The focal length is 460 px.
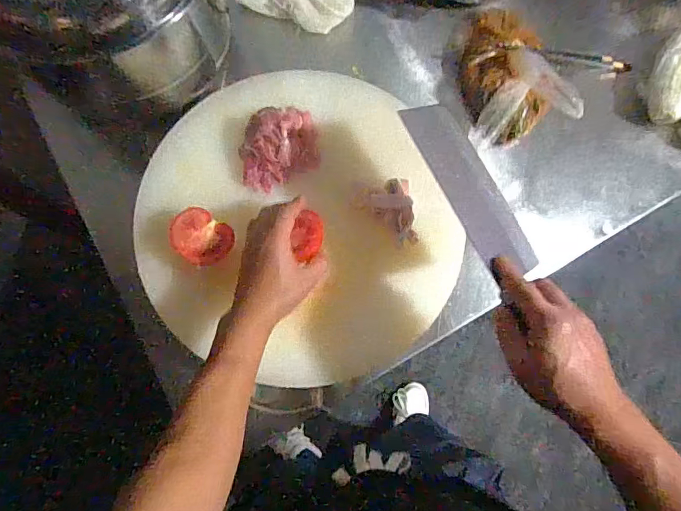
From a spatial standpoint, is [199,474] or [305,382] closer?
[199,474]

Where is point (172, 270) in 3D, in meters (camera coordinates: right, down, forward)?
(-0.213, 0.019, 0.580)

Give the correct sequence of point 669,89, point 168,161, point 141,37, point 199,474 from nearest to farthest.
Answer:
1. point 199,474
2. point 141,37
3. point 168,161
4. point 669,89

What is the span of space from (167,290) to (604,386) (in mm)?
483

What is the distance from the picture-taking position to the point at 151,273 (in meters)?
0.569

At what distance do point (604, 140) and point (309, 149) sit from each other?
44.3cm

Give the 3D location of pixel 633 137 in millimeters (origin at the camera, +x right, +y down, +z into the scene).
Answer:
(440, -177, 686)

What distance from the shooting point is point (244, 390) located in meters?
0.425

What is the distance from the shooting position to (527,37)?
27.47 inches

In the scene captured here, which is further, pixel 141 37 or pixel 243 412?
pixel 141 37

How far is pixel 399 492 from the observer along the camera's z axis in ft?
1.607

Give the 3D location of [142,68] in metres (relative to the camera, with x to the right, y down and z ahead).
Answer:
(-0.239, -0.226, 0.550)

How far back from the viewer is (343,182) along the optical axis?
23.17 inches

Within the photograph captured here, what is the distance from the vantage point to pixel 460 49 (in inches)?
27.56

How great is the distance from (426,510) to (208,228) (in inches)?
15.21

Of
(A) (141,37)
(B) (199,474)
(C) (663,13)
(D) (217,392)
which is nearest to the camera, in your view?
(B) (199,474)

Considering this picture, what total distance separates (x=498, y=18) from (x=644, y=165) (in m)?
0.311

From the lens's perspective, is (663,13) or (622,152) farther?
(663,13)

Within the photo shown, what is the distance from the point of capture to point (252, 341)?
443 mm

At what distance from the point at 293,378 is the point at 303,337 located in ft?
0.166

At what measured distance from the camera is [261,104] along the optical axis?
609mm

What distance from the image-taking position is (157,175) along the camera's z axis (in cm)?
58.5

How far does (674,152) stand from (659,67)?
127 mm
